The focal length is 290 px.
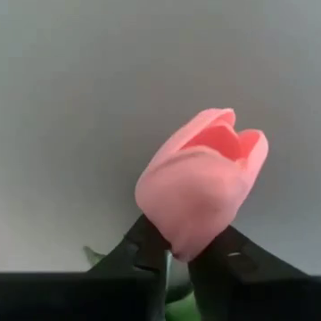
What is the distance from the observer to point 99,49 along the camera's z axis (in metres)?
0.09

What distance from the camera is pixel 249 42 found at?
0.258ft

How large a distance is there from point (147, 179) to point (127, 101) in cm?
2.6

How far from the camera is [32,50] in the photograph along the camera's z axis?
0.286ft

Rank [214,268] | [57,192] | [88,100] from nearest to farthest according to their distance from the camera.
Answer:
[214,268]
[88,100]
[57,192]

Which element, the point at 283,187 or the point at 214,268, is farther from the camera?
the point at 283,187

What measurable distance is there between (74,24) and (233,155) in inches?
2.34

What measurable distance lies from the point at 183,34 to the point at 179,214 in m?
0.05

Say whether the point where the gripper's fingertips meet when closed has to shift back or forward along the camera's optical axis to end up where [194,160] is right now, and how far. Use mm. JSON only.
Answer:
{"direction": "back", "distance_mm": 30}

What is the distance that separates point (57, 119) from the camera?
99 mm

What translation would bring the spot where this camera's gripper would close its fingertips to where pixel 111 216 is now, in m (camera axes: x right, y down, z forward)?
(-0.028, 0.004, 0.011)

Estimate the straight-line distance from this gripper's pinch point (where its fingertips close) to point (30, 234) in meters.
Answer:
0.07

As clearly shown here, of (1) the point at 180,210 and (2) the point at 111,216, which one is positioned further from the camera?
(2) the point at 111,216

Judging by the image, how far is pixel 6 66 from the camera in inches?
3.59

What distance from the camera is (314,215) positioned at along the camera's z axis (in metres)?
0.11

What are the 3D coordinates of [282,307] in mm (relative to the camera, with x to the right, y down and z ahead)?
(18, 22, 44)

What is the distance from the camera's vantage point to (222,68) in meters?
0.08

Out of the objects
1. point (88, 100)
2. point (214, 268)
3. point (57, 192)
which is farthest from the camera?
point (57, 192)

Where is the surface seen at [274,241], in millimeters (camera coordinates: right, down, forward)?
(45, 32, 116)

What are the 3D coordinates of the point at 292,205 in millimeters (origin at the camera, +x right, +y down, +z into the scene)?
(48, 16, 106)

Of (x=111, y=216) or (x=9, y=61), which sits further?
(x=111, y=216)

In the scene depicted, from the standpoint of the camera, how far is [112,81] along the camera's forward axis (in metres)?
0.09

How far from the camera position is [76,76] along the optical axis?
0.09m

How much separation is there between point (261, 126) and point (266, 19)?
1.22 inches

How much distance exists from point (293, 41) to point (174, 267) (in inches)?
3.93

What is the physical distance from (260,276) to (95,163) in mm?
70

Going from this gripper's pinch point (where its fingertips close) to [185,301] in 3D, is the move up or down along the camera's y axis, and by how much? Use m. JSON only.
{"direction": "down", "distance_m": 0.046}
